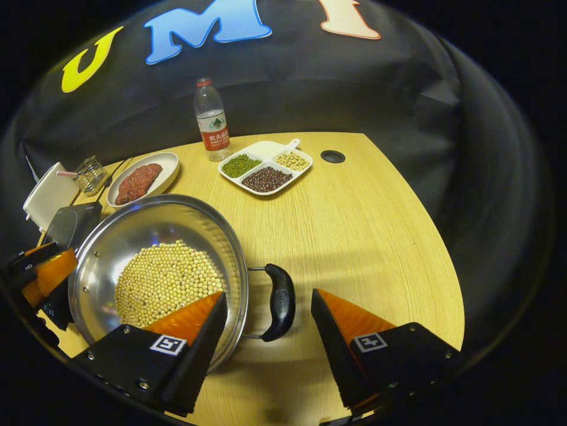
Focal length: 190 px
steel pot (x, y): (x=147, y=228)
